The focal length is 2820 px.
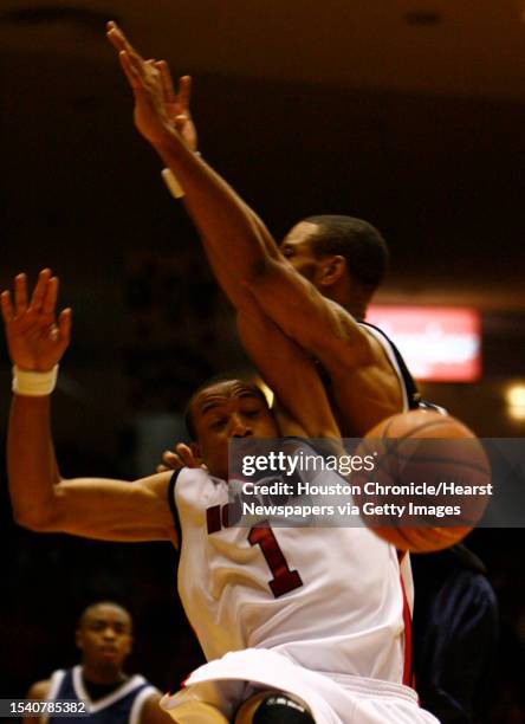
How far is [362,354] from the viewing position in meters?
6.53

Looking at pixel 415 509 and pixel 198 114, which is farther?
pixel 198 114

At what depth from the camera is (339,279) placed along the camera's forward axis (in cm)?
704

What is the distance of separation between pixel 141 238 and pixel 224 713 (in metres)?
11.7

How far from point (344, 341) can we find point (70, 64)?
7.94 metres

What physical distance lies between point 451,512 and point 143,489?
0.97 metres

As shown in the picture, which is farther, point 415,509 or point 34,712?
point 34,712

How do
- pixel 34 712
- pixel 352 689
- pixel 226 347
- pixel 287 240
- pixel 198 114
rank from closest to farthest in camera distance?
pixel 352 689 → pixel 287 240 → pixel 34 712 → pixel 198 114 → pixel 226 347

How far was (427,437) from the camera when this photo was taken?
6043 mm

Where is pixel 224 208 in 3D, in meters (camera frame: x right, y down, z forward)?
(-0.08, -0.33, 6.06)

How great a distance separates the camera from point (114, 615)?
13148 mm

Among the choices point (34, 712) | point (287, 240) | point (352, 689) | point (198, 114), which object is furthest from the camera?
point (198, 114)

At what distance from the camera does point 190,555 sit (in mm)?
6383

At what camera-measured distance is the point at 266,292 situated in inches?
245

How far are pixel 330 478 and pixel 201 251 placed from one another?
35.9ft

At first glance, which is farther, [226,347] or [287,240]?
[226,347]

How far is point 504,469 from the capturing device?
7914 millimetres

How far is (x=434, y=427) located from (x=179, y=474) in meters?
0.85

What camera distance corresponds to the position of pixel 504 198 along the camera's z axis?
16156 mm

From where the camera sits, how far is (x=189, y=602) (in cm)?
629

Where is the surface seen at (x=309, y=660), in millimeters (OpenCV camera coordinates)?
(97, 620, 5852)

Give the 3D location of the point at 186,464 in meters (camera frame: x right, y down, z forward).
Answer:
(-0.19, 0.26, 7.12)

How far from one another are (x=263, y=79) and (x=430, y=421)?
8392 mm
